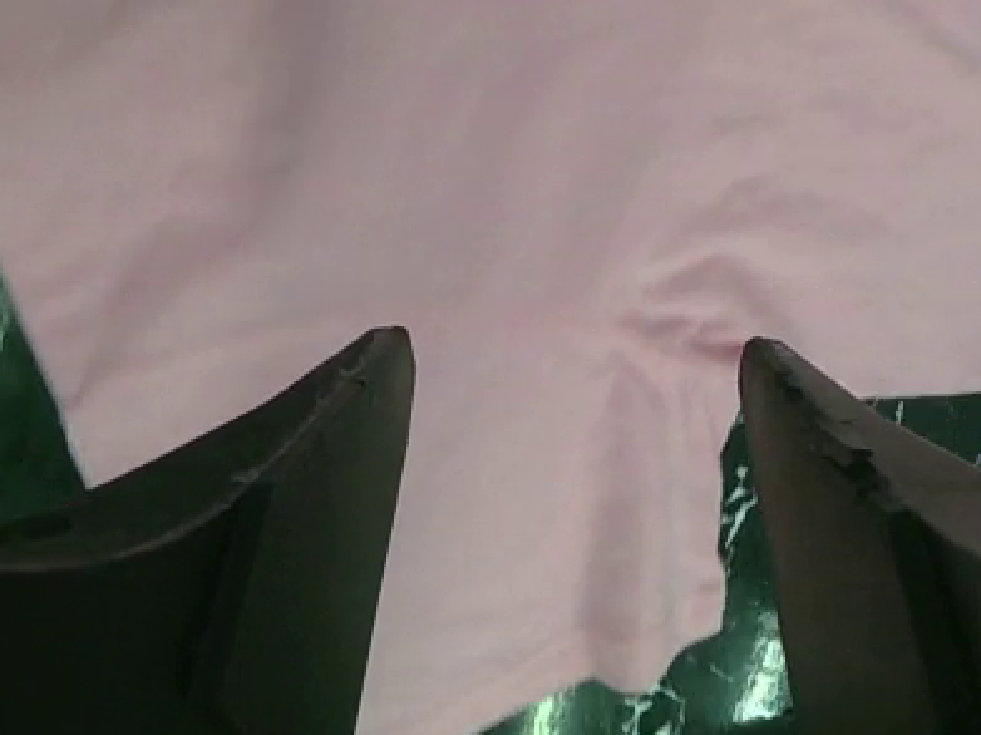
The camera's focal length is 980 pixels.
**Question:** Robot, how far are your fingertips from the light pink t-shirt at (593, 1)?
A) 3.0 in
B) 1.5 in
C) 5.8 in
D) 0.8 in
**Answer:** C) 5.8 in

